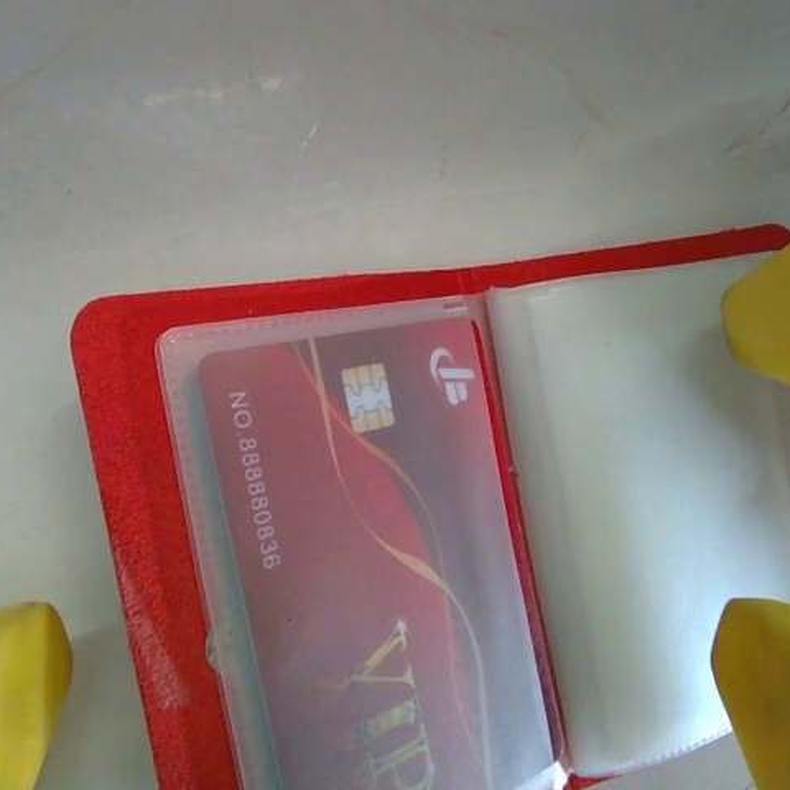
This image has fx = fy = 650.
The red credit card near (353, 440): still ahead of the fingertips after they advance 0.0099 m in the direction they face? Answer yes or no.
yes
